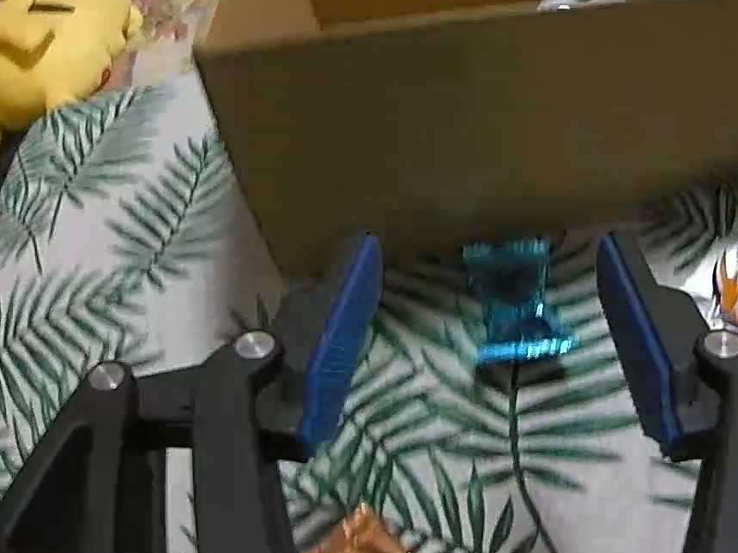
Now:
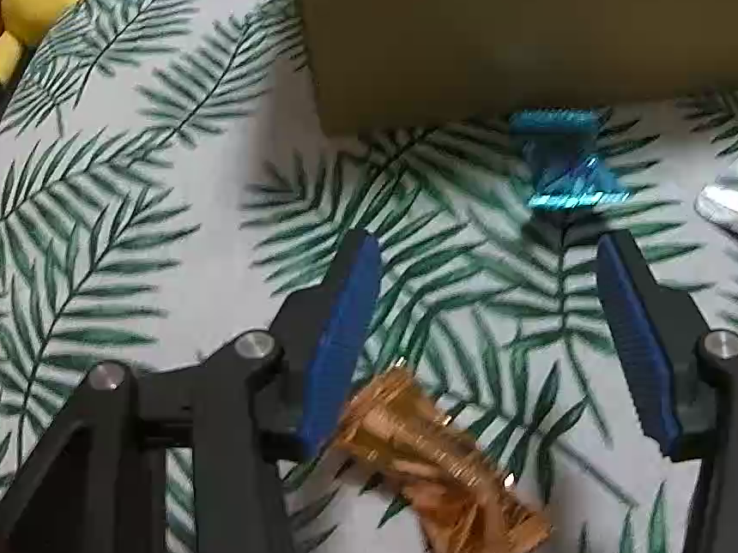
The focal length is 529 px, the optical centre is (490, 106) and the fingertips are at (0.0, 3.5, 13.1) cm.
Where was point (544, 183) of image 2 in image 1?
[494, 325]
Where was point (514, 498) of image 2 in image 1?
out of view
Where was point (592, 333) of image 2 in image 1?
[542, 470]
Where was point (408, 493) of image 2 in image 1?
out of view
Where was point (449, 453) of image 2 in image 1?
out of view
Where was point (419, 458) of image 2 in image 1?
out of view
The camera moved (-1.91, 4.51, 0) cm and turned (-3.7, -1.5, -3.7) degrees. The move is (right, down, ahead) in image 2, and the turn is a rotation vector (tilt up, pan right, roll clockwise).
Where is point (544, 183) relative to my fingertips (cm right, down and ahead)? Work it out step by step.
In image 1: (494, 325)
Lens distortion: too large to triangulate
Depth ≈ 19.5 cm
Right of the camera = (x - centre x) · depth / focal length = (544 - 490) · 19.5 / 529 = 2.0 cm
Down from the camera = (y - centre y) · depth / focal length = (183 - 106) · 19.5 / 529 = 2.8 cm
Offset = (right, down, depth) - fingertips = (2.0, 2.8, 19.5) - (0.0, 3.5, 13.1) = (2.0, -0.7, 6.4) cm
Would the fingertips close on that exact spot? no
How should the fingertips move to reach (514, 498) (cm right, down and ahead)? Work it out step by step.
In image 1: out of view, so can't triangulate
Depth ≈ 11.6 cm
Right of the camera ≈ 0.6 cm
Down from the camera ≈ 10.8 cm
Offset = (right, down, depth) - fingertips = (0.6, 10.8, 11.6) - (0.0, 3.5, 13.1) = (0.6, 7.3, -1.5) cm
Would the fingertips close on that exact spot? no
